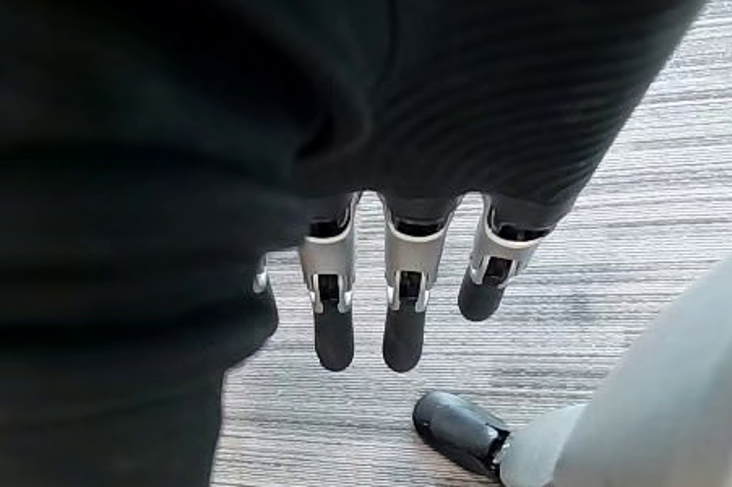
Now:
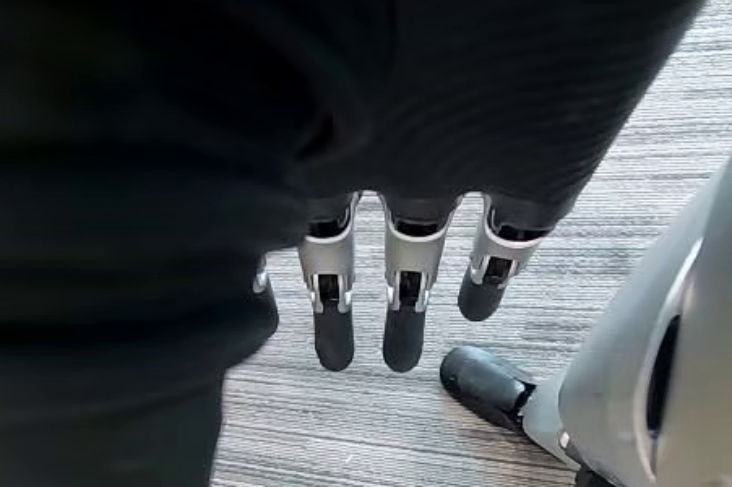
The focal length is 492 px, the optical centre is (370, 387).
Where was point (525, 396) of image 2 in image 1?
[498, 443]
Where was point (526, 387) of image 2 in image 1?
[500, 433]
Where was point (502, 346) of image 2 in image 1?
[472, 393]
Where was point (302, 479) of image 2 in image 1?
out of view
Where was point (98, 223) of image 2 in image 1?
on the gripper
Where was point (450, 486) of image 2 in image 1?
out of view
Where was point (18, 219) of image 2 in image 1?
on the gripper
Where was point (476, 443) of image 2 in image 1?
out of view
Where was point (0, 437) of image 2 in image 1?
on the gripper
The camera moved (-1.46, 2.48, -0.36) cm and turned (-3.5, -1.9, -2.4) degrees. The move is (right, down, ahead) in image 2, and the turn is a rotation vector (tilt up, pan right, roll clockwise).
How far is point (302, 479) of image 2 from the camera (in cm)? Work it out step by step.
In image 1: out of view, so can't triangulate
Depth by eye ≈ 62.8 cm
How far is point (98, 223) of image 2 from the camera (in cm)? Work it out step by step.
In image 1: it moves with the camera, so can't triangulate
Depth by eye ≈ 4.2 cm
